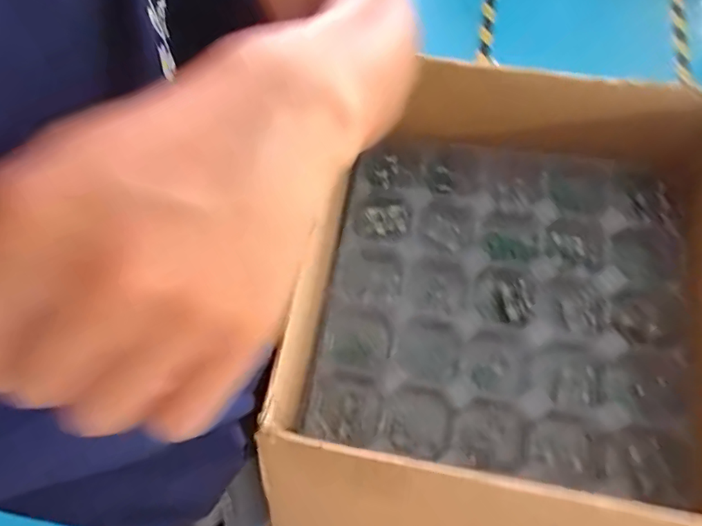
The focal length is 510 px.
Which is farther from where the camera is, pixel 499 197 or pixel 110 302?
pixel 499 197

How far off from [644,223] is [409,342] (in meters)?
0.331

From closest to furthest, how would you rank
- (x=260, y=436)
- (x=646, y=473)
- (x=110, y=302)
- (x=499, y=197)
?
(x=110, y=302) < (x=260, y=436) < (x=646, y=473) < (x=499, y=197)

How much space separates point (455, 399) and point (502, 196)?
10.69 inches

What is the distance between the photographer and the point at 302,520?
1.615ft

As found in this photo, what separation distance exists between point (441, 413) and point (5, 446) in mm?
424

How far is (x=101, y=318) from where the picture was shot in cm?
12.8

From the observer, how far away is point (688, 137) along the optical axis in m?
0.580

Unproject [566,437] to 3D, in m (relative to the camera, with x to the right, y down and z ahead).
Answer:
(0.231, 0.188, 0.539)

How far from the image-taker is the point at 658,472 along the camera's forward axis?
514mm

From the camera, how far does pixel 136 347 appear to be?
0.134 metres

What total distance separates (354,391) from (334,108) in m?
0.435

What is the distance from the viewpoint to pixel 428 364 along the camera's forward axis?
58.8 cm

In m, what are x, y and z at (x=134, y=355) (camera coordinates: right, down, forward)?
(-0.058, 0.025, 0.136)

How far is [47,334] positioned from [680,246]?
64.9 centimetres

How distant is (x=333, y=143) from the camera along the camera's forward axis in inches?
6.96

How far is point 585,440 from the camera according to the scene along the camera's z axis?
0.535m

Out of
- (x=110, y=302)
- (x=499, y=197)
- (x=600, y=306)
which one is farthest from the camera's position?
(x=499, y=197)

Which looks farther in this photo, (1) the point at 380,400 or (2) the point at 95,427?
(1) the point at 380,400

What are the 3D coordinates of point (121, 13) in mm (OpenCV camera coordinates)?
(-101, -111, 226)

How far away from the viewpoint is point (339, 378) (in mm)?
574

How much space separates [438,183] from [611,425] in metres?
0.341

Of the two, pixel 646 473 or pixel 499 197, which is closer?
pixel 646 473
